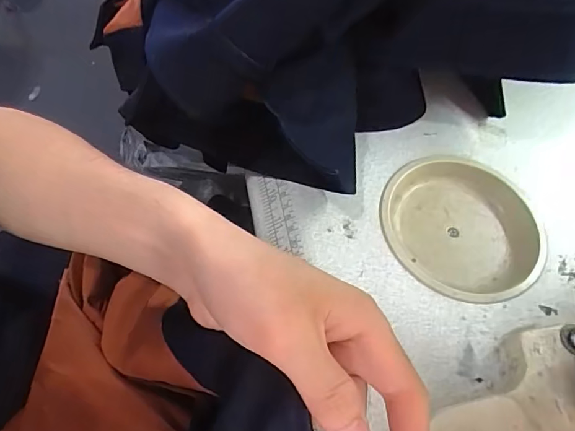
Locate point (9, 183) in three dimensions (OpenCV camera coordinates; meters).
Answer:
(-0.173, -0.020, 0.265)

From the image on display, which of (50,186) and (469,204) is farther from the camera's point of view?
(469,204)

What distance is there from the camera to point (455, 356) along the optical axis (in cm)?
29.4

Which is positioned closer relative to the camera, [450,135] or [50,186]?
[50,186]

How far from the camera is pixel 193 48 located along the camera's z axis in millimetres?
275

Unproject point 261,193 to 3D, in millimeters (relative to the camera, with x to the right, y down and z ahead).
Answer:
(-22, -18, 359)

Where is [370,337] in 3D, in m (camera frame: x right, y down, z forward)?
(0.036, 0.054, 0.201)

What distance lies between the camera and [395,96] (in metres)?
0.346

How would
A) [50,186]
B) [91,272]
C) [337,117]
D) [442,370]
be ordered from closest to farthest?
[50,186] → [442,370] → [337,117] → [91,272]

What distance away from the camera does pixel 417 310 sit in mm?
307

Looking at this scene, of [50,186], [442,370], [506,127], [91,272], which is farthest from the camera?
[506,127]

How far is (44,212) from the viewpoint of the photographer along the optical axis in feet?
0.857

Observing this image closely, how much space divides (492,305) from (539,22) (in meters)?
0.187

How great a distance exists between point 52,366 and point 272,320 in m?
0.247

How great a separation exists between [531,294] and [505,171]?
0.343 feet

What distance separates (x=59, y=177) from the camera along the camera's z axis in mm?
254

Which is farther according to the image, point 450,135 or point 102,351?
point 450,135

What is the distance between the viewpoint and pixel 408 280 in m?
0.316

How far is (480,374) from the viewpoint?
0.951ft

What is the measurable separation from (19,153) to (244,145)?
14.9cm

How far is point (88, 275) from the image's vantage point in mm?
349

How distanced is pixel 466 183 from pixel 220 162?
203 mm

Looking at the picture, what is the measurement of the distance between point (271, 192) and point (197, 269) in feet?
0.502
